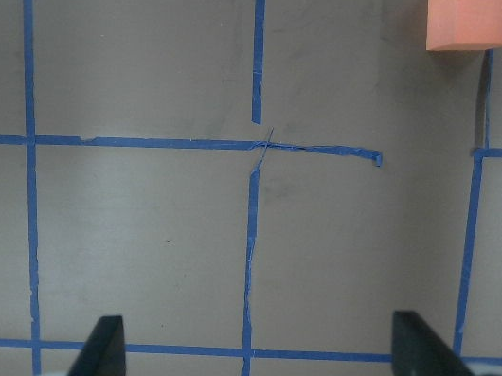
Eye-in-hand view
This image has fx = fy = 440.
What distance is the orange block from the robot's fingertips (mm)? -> approx. 367 mm
